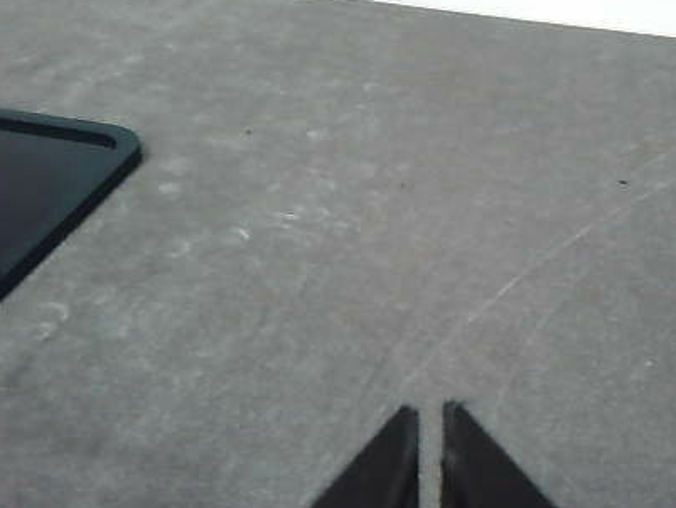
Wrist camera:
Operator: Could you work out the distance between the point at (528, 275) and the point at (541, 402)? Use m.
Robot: 0.083 metres.
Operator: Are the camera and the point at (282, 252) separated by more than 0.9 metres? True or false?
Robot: False.
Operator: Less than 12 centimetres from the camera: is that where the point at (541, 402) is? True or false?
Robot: False.
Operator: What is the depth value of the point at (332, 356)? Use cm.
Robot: 30.7 centimetres.
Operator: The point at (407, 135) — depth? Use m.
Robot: 0.472 metres.
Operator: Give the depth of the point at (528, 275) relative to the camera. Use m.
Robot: 0.354 metres.
